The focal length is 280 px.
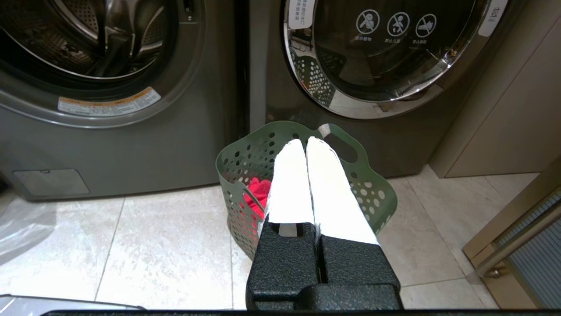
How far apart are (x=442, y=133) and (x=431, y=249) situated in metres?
0.37

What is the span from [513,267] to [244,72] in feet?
2.72

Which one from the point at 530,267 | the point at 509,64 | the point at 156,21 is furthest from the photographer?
the point at 156,21

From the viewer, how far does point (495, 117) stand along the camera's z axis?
0.89 meters

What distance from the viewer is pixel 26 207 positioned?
835mm

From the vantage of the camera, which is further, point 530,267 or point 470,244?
point 470,244

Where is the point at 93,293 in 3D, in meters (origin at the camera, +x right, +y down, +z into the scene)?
(-0.463, 0.332, 0.688)

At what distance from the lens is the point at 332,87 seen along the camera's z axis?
28.30 inches

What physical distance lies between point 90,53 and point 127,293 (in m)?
0.81

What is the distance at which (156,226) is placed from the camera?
2.721ft

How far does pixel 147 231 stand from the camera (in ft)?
2.67

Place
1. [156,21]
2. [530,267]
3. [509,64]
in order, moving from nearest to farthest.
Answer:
[530,267] → [509,64] → [156,21]

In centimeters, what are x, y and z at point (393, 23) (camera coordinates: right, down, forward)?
(25.3, -30.3, 64.4)

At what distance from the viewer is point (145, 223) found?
2.736 ft

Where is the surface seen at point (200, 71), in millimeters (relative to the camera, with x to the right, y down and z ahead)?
(-194, -205, 678)

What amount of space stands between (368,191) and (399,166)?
38.6 cm

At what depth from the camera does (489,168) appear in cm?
107.2

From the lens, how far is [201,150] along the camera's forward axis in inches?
32.89

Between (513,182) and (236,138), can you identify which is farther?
(513,182)

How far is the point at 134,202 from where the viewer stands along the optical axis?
881mm

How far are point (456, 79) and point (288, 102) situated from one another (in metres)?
0.46

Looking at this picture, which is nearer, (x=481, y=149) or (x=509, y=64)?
(x=509, y=64)

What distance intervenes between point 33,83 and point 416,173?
3.787 ft
